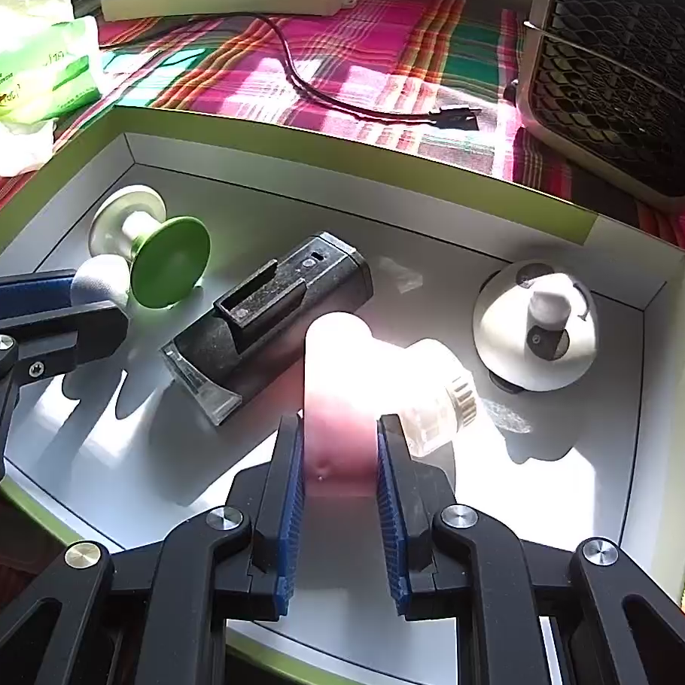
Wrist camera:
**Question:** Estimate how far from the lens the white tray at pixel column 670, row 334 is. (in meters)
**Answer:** 0.124

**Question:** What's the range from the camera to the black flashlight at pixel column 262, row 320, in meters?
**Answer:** 0.126

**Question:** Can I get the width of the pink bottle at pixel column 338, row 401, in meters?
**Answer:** 0.017

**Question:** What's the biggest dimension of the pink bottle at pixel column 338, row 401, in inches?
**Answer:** 1.9

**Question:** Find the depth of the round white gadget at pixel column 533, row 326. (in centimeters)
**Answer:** 12.7

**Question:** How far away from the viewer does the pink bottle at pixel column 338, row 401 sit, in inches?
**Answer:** 4.3

